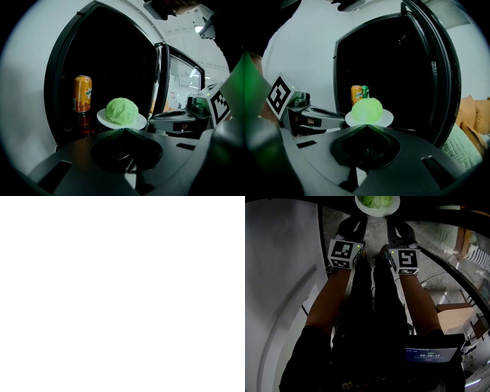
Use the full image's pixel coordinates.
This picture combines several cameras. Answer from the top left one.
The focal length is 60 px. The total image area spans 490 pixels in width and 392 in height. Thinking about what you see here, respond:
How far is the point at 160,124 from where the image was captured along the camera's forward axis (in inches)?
4.40

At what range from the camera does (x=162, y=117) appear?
0.382 feet

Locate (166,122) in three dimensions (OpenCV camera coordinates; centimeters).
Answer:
(9.3, 5.4, 10.2)

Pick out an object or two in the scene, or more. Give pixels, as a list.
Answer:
- bright ceiling lamp [198, 28]

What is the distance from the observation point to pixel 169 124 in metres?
0.096

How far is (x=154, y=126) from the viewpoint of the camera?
4.98 inches

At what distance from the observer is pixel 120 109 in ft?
0.459

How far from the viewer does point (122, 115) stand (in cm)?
13.7

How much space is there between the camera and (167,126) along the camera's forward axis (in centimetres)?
10.0

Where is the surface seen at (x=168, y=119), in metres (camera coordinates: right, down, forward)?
(0.096, 0.046, 0.100)

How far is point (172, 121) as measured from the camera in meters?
0.091
